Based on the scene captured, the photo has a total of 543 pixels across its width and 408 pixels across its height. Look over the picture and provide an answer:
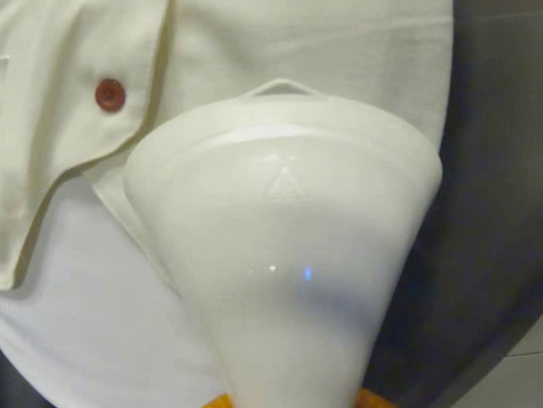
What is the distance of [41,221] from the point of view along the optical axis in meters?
0.139

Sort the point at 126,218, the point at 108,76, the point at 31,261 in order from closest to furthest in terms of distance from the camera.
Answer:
the point at 108,76 → the point at 126,218 → the point at 31,261

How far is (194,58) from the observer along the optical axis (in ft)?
0.339

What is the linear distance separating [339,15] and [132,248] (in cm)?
13.5

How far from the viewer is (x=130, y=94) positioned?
108 millimetres

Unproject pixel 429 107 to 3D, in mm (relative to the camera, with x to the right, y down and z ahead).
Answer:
(55, -42, 102)

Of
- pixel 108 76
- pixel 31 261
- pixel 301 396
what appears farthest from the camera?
pixel 31 261

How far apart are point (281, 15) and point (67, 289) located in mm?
184

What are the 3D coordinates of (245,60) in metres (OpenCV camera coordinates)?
(-0.010, -0.057, 0.102)

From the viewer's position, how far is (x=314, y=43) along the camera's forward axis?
9.6 cm

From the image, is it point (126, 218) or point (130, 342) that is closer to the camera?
point (126, 218)

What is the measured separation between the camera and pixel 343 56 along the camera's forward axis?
0.097 m

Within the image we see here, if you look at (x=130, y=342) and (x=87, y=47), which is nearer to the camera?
(x=87, y=47)

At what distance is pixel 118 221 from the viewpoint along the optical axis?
13.0 centimetres

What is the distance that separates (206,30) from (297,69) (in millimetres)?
37

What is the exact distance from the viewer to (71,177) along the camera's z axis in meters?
0.127

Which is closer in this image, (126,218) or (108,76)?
(108,76)

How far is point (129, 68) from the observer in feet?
0.337

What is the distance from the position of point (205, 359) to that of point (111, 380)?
9.8cm

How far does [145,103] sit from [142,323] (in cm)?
12.5

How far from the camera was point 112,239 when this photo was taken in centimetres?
13.7

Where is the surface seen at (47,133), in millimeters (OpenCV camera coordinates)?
(-102, -41, 117)

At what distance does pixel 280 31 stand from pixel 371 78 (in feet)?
0.118
